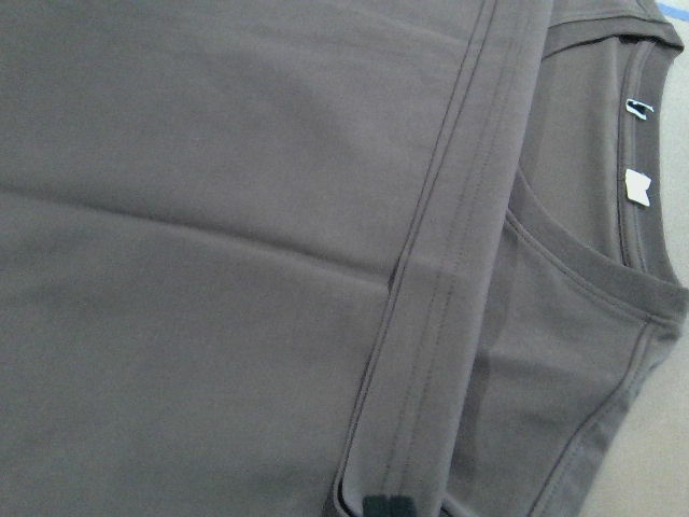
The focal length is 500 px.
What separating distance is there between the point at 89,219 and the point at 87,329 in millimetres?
49

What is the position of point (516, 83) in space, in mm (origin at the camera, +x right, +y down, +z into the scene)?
(93, -95, 272)

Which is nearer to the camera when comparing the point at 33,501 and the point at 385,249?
the point at 33,501

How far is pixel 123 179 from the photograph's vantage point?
22.1cm

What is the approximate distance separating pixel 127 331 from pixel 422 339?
0.115 m

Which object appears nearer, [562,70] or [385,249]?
[385,249]

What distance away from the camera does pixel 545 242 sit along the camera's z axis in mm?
232

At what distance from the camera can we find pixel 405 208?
9.11 inches

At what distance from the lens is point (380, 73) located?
0.870 feet

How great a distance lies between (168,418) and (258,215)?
9.1cm

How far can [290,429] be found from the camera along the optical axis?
0.590ft

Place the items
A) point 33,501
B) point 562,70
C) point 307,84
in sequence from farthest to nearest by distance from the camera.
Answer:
point 562,70
point 307,84
point 33,501

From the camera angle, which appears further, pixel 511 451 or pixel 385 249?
pixel 385 249

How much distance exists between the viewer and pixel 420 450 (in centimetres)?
17.6

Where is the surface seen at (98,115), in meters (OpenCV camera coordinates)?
(-0.116, -0.066, 0.233)

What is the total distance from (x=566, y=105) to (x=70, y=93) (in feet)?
0.833

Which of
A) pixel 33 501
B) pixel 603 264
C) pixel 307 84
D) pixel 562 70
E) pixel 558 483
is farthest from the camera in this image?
pixel 562 70

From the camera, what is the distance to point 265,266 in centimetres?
21.1

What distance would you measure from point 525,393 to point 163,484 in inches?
5.52

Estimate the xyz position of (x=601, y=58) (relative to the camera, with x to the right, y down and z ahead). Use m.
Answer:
(0.149, -0.116, 0.290)

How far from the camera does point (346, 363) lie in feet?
0.643

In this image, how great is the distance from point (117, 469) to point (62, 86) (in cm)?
17.8

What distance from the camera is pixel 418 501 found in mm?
169
